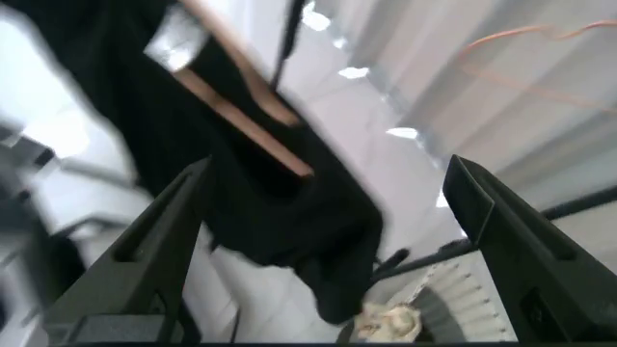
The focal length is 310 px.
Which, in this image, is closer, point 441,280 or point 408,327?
point 408,327

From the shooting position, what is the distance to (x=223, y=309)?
2.579ft

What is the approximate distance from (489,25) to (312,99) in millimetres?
739

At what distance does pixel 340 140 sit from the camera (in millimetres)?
1402

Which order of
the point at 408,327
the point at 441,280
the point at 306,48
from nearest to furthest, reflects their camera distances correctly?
the point at 408,327 → the point at 441,280 → the point at 306,48

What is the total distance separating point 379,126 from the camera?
1.48 meters

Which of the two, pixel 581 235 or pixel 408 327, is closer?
pixel 408 327

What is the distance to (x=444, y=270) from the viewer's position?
2.612 ft

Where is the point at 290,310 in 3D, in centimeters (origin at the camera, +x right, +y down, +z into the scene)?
(-5.2, 45.8, 104.9)

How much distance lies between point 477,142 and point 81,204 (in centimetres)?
147.8

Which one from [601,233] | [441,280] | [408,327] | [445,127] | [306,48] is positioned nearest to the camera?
[408,327]

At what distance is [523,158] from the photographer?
106.5cm

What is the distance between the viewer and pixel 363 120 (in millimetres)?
1480

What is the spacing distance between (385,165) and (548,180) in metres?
0.59

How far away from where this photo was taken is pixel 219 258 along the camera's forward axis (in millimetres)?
1062

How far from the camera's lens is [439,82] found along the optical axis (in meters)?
1.22

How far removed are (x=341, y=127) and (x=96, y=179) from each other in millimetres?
982

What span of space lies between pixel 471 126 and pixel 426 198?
0.35 meters

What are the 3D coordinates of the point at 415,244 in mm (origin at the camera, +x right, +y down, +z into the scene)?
(445, 283, 1266)

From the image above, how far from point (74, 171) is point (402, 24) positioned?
4.542ft

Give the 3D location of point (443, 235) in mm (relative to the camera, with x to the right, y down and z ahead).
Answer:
(581, 258, 1315)

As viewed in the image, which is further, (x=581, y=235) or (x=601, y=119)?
(x=581, y=235)

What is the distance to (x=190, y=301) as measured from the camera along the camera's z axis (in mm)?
786
